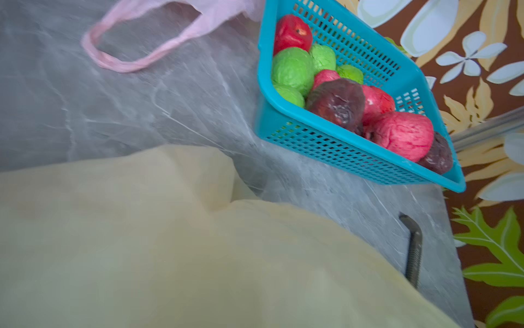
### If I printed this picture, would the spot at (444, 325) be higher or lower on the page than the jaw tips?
Lower.

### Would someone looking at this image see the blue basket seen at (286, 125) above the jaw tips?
Yes.

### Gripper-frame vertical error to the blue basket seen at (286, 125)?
Up 2.9 cm.

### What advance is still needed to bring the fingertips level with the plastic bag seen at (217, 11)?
20.5 cm.

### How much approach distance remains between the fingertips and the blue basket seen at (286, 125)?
14.6 cm.

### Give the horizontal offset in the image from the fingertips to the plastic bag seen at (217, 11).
Left 5.3 cm.

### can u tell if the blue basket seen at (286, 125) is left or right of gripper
Right.

